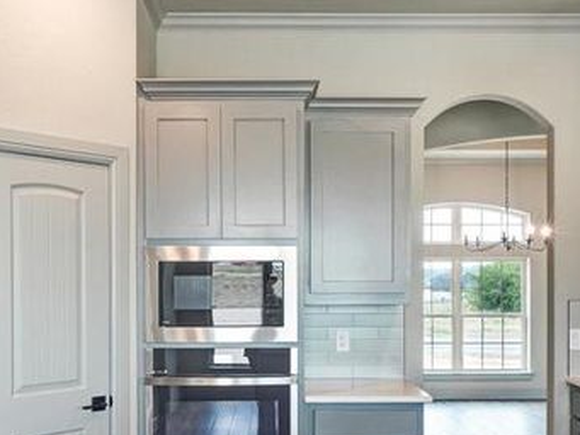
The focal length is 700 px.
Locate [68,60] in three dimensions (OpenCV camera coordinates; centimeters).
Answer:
(-97, -68, 314)

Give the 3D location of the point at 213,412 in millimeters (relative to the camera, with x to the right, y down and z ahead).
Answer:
(-364, 926, 3230)

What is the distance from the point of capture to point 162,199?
3.39 m

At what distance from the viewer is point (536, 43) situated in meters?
4.19

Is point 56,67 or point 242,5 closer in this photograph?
point 56,67

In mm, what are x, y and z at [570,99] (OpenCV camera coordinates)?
(1606, -660, 4164)

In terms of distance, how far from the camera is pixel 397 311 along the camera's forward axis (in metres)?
3.85

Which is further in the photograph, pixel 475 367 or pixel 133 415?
pixel 475 367

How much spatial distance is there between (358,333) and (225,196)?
111 centimetres

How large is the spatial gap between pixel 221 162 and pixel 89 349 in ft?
3.55

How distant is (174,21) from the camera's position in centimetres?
409

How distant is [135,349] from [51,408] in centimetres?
47

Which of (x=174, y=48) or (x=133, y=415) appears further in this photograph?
(x=174, y=48)

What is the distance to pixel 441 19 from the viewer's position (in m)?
4.15

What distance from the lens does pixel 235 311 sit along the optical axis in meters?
3.31

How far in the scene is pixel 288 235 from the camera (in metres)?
3.38

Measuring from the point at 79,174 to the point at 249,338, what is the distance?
1076 millimetres

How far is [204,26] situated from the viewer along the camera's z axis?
412 cm

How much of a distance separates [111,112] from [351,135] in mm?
1230

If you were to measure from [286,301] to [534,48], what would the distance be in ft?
7.05

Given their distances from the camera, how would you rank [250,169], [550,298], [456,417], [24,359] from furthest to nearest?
[456,417], [550,298], [250,169], [24,359]

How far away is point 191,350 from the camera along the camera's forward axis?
3272 millimetres

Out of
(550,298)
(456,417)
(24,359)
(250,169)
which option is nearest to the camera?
(24,359)
